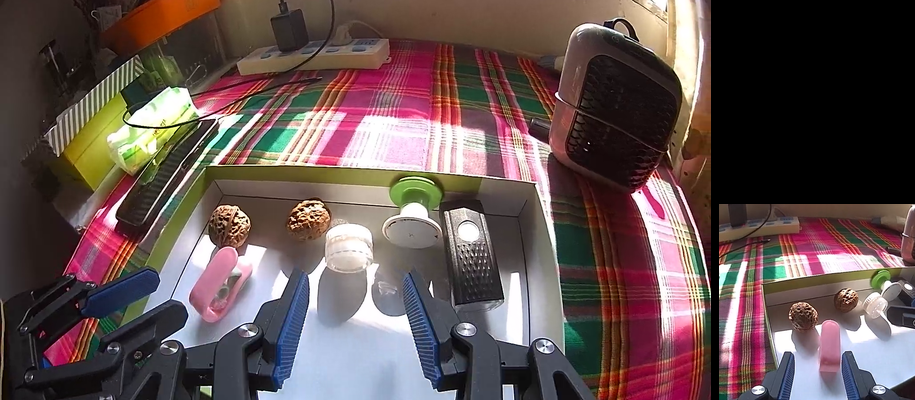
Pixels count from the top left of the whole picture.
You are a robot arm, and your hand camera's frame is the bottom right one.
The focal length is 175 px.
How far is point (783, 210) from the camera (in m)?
0.463
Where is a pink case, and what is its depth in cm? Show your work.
Position in the image: (830, 346)
Opposite edges: (829, 372), (830, 319)
Size in pixels = √((830 − 829)² + (372 − 319)²) = 53 px
Actual size ≈ 4.9 cm
Distance from the camera = focal length × actual size ÷ size in pixels = 175 × 4.9 ÷ 53 = 16.2 cm
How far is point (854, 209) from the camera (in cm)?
50.7
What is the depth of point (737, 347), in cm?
16.7
